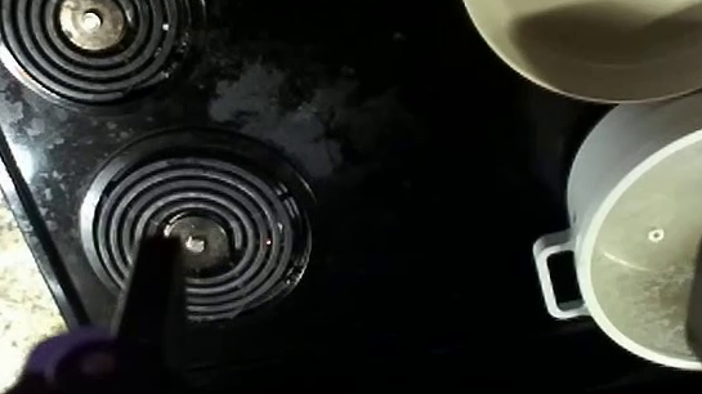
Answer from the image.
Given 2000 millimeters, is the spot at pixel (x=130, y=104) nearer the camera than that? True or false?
true
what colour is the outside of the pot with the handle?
the outside of the pot is white.
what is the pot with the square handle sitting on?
the pot is sitting on the stove.
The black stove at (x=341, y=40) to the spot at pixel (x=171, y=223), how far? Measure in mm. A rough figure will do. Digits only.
245
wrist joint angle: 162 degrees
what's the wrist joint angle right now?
162 degrees
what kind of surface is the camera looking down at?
a stovetop with coil burners
